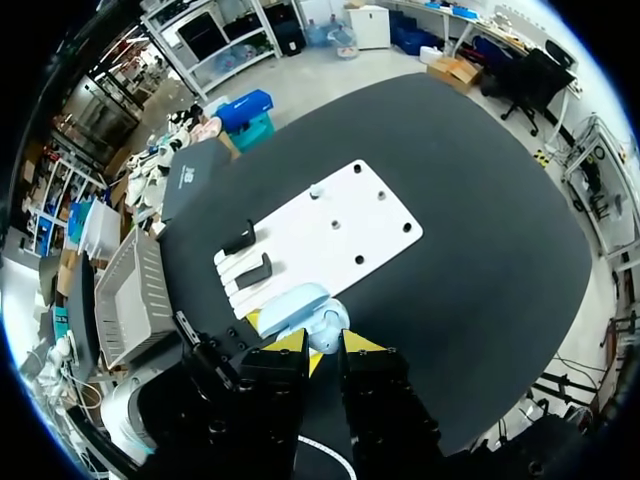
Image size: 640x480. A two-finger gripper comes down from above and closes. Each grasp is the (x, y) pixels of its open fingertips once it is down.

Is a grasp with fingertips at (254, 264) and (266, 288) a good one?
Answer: Yes

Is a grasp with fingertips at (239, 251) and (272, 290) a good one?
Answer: No

